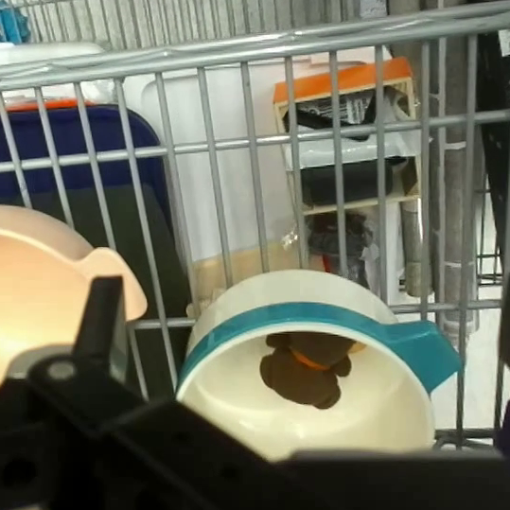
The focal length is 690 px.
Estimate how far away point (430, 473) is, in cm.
9.1
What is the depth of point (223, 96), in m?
0.732
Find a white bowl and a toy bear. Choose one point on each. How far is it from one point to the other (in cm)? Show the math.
White bowl: pixel (292, 299), depth ≈ 32.6 cm
Toy bear: pixel (305, 362), depth ≈ 34.9 cm
Difference in the image plane ≈ 3.6 cm
Depth difference = 34.9 − 32.6 = 2.3 cm
Total distance = √(difference in the image plane² + depth difference²) = √(3.6² + 2.3²) = 4.3 cm
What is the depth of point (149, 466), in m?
0.086
